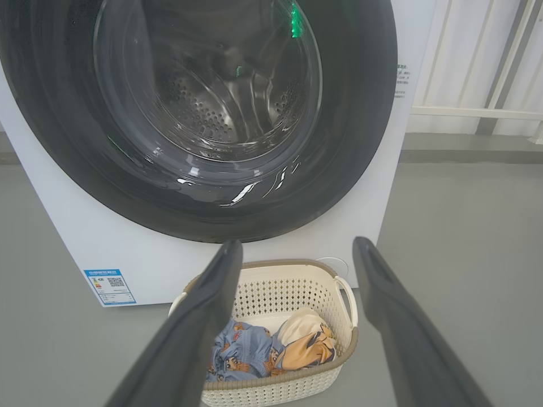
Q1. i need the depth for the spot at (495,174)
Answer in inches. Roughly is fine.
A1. 45 inches

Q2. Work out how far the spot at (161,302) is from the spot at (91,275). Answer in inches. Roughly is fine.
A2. 5 inches

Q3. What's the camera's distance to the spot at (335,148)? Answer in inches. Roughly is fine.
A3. 16 inches

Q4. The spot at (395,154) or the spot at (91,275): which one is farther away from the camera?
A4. The spot at (91,275)

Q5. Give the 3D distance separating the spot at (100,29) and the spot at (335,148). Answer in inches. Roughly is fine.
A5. 13 inches

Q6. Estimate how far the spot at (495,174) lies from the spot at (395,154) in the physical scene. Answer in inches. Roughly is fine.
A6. 42 inches

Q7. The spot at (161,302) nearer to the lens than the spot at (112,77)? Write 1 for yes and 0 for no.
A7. 0

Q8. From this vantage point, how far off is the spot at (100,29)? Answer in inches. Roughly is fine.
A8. 14 inches

